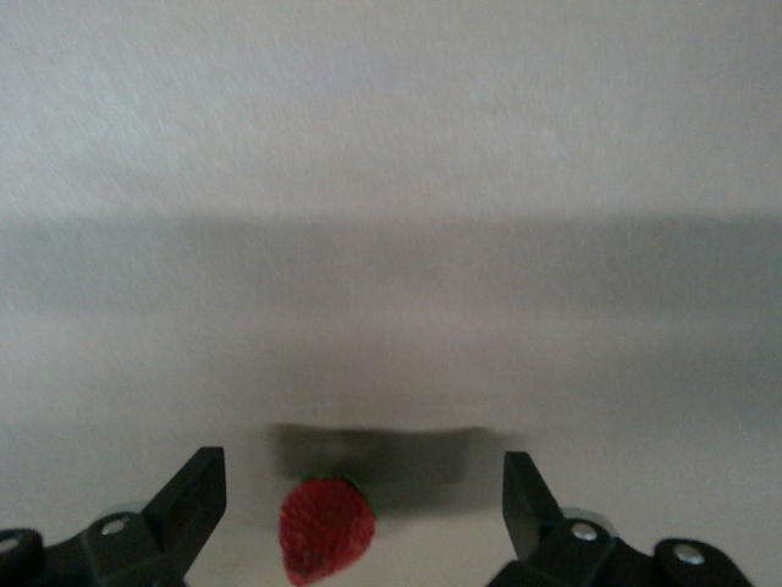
the strawberry from fingertips, gripper axes ... left by 12 mm / down by 7 mm / back by 13 mm
